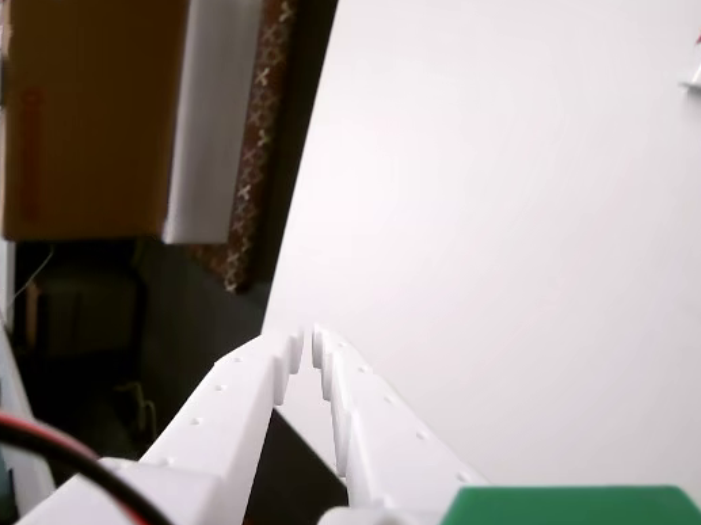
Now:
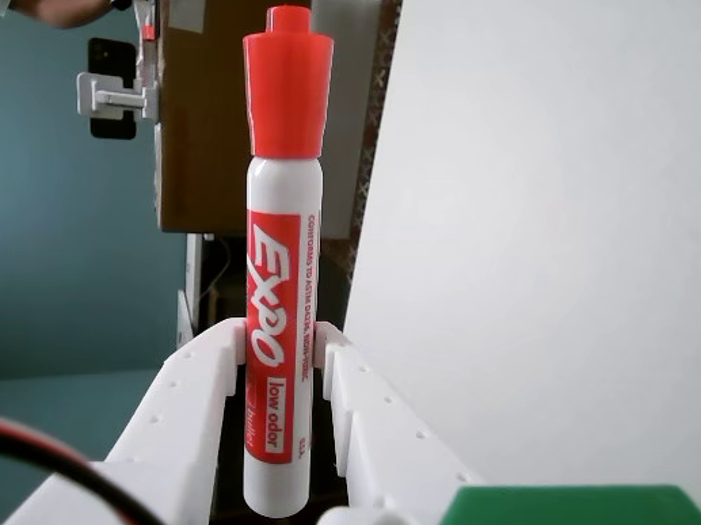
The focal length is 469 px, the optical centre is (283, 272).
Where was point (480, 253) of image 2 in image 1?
[436, 280]
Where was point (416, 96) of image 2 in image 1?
[355, 114]
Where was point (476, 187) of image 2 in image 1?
[430, 216]
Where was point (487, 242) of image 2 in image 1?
[444, 270]
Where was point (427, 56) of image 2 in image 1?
[369, 74]
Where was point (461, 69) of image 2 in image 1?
[412, 95]
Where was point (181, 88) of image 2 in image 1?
[33, 62]
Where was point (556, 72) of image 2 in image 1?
[526, 116]
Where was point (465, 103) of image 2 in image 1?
[417, 130]
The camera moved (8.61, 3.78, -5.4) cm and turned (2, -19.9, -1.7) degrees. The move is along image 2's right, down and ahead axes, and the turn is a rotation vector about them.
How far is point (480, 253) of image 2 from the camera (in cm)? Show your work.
Same point in image 1: (436, 280)
Lens distortion: small
Corrected for the turn = (436, 280) rotated by (-2, 19.9, 1.7) degrees = (649, 308)
Shift in x = 649 - 480 = 169 px
Pixels from centre = 649 - 283 = 366 px
Depth = (focal length × move right - pixels from centre × move ahead) / shift = (469 × 8.61 - 366 × (-5.4)) / 169 = (4038.09 - (-1976.4)) / 169 = 6014.49 / 169 = 35.6 cm
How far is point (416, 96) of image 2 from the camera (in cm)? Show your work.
Same point in image 1: (355, 114)
Lens distortion: small
Corrected for the turn = (355, 114) rotated by (-2, 19.9, 1.7) degrees = (542, 118)
Shift in x = 542 - 416 = 126 px
Pixels from centre = 542 - 283 = 259 px
Depth = (focal length × move right - pixels from centre × move ahead) / shift = (469 × 8.61 - 259 × (-5.4)) / 126 = (4038.09 - (-1398.6)) / 126 = 5436.69 / 126 = 43.1 cm
